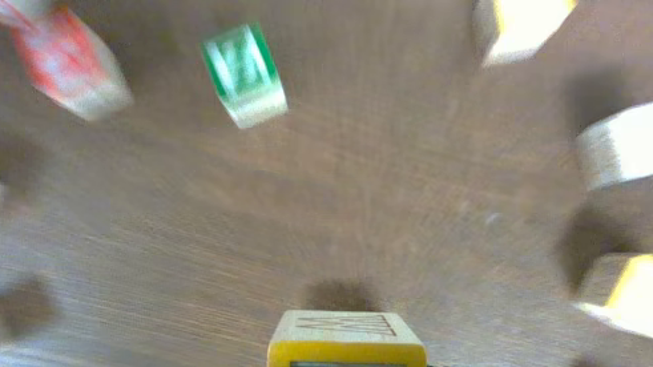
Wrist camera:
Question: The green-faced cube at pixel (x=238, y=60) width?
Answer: 0.028 m

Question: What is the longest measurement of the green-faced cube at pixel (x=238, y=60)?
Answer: 0.046 m

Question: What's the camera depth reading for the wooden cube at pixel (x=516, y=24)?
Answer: 0.200 m

